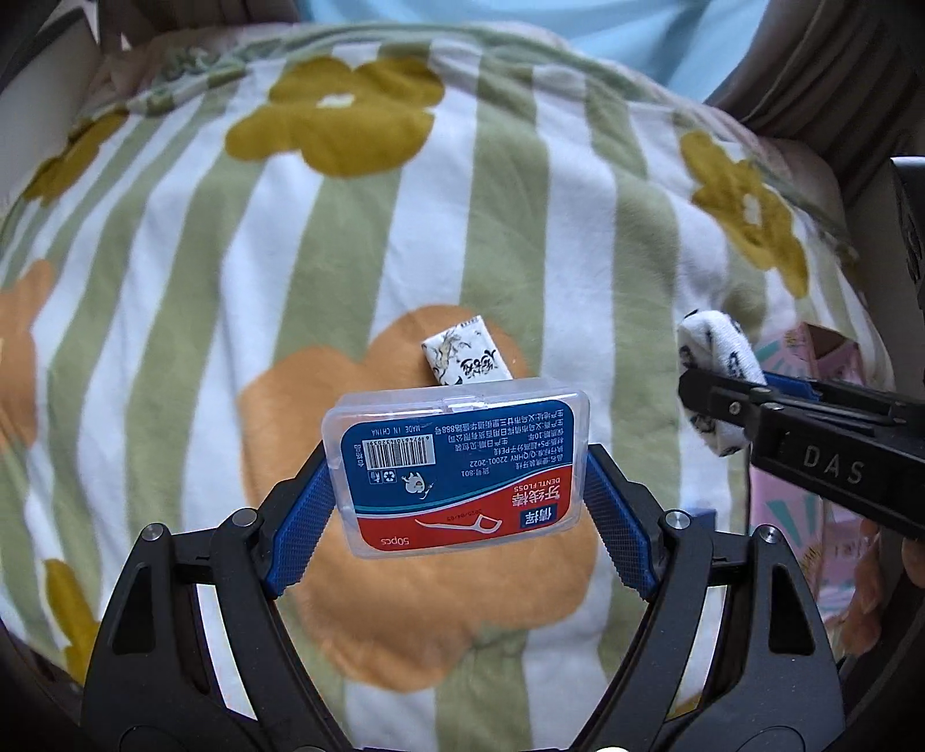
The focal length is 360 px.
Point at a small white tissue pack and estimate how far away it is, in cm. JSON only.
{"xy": [466, 353], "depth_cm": 24.6}
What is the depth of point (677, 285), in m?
0.302
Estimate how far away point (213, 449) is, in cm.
20.4
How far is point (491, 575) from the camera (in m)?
0.220
